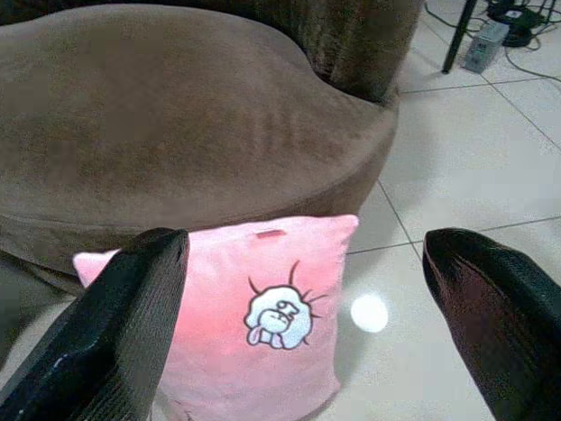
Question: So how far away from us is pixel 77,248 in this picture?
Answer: 0.40 m

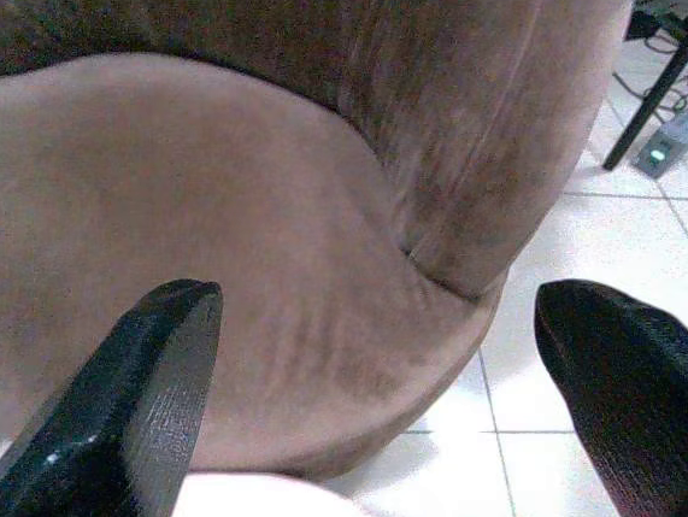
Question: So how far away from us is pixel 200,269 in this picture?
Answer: 0.45 m

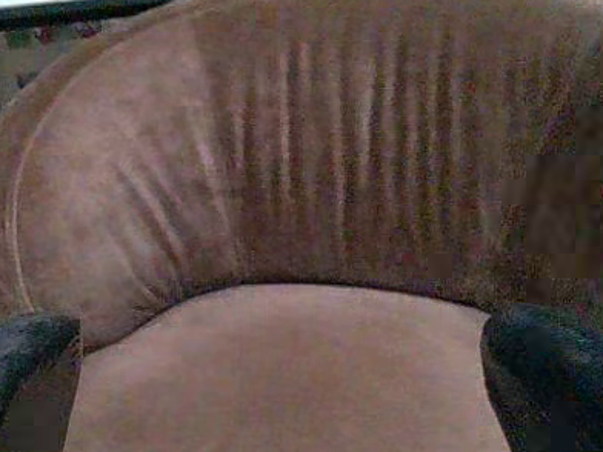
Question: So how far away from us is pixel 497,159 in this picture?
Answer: 0.71 m

